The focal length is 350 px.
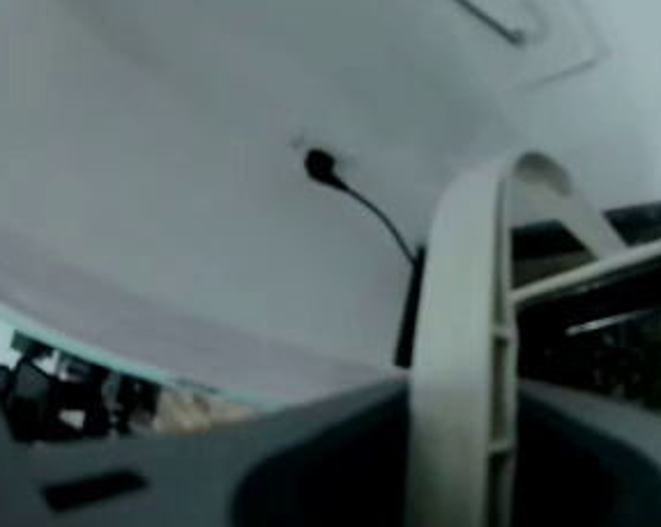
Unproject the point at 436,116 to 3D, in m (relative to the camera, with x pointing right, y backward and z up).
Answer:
(0.088, -0.279, 0.130)

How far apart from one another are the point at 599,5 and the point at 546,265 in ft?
1.168

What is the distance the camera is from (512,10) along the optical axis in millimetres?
162

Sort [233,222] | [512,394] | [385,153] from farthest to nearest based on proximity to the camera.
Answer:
[233,222] → [385,153] → [512,394]

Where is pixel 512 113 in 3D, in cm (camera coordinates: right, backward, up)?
(14.4, -24.0, 12.4)

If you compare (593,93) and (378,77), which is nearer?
(593,93)

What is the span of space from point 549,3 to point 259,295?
0.408 meters

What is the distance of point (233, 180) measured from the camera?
0.418 meters

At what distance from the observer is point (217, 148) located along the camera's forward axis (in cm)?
40.8

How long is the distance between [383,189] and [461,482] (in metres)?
0.378

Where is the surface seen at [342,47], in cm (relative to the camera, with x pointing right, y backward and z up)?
(0.0, -24.7, 16.8)

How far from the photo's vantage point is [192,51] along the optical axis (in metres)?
0.313

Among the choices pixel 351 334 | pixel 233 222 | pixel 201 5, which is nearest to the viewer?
pixel 201 5

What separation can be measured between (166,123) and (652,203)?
546mm

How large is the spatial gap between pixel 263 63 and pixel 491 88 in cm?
20.4

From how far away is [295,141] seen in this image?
39.5cm

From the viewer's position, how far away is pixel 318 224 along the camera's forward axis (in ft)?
1.522

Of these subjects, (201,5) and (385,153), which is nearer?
(201,5)

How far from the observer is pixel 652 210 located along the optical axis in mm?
256

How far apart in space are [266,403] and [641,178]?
49.7 cm

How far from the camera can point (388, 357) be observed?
520 mm

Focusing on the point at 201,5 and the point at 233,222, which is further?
the point at 233,222

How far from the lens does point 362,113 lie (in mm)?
312
